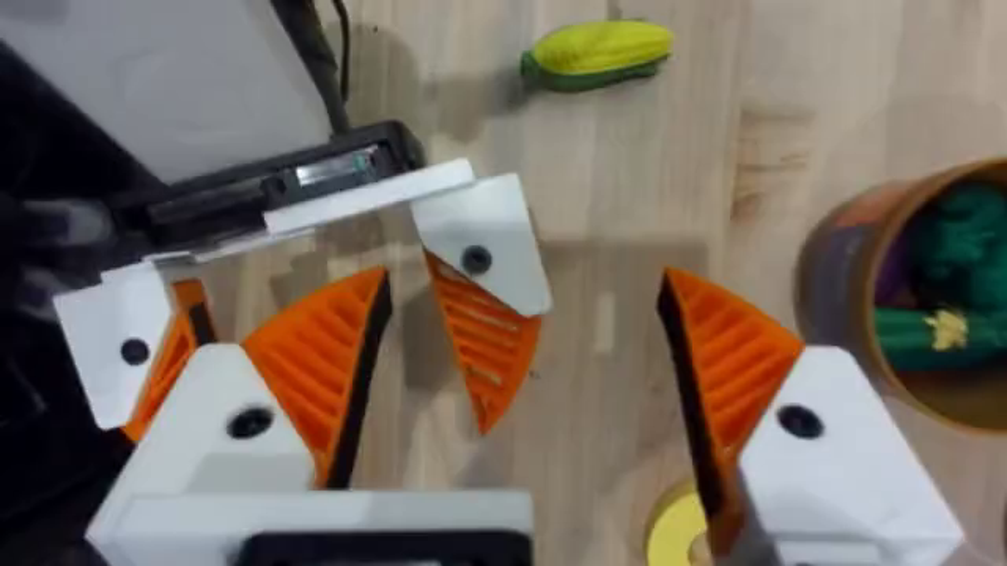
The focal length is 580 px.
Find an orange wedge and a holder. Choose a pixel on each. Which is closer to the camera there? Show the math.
Orange wedge: pixel (479, 354), depth ≈ 22.3 cm
Holder: pixel (847, 283), depth ≈ 30.0 cm
Comparison: 22.3 < 30.0
Closer to the camera: orange wedge
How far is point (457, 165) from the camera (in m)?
0.20
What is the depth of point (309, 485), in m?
0.11
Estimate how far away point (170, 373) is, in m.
0.22
